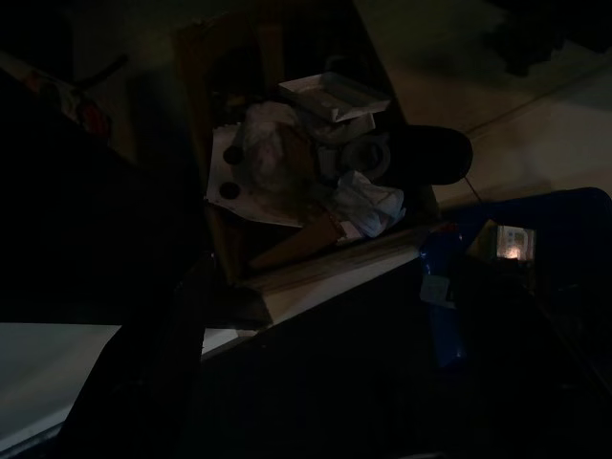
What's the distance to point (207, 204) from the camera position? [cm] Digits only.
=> 54.7
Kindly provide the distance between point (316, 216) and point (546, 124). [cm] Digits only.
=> 49.3
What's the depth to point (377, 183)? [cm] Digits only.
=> 53.3
